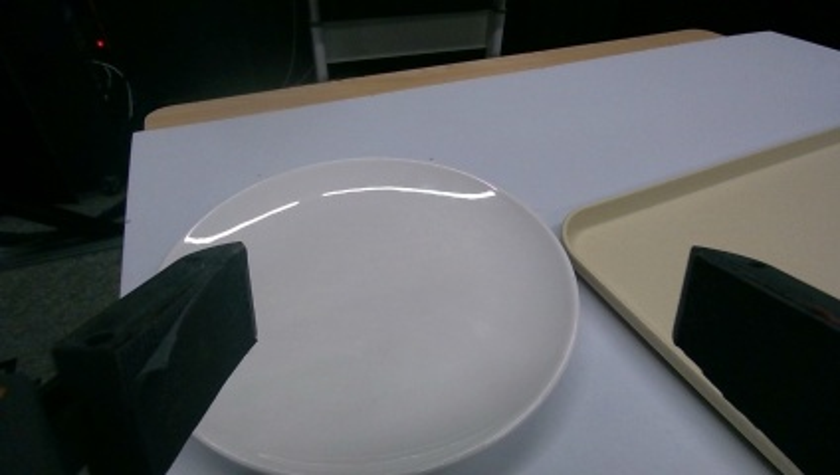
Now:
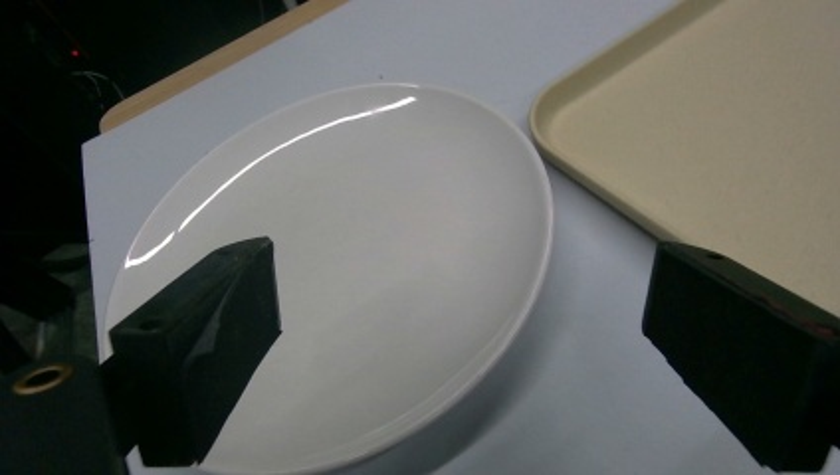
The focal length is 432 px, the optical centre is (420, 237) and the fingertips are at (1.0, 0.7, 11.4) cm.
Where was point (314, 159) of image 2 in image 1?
[355, 213]
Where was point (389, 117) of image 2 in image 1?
[432, 197]
